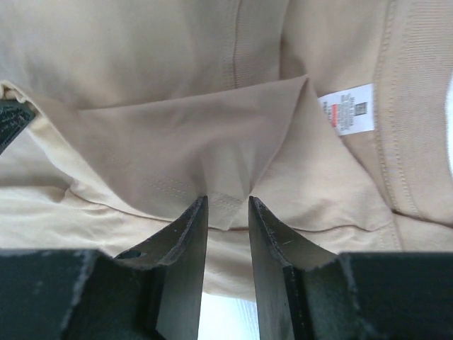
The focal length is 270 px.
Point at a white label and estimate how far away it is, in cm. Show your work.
Location: (348, 108)
Edges: (328, 117), (372, 106)
Span in the image = √((372 - 328)² + (117 - 106)²) = 45 px
Actual span ≈ 2.3 cm
Distance from the camera = focal length × actual span / span in the image = 270 × 2.3 / 45 = 13.8 cm
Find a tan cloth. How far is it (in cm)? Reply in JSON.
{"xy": [163, 111], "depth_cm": 16.5}
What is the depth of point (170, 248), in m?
0.077
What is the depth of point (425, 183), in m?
0.139
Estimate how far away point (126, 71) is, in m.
0.171
